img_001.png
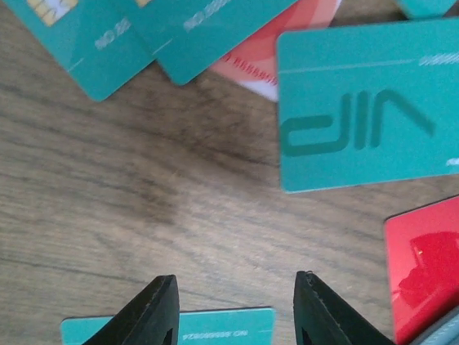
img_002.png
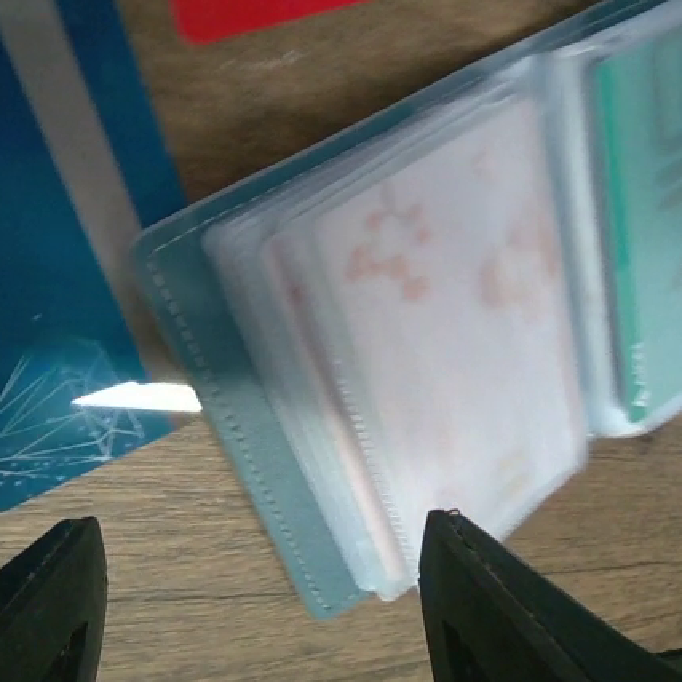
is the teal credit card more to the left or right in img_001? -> right
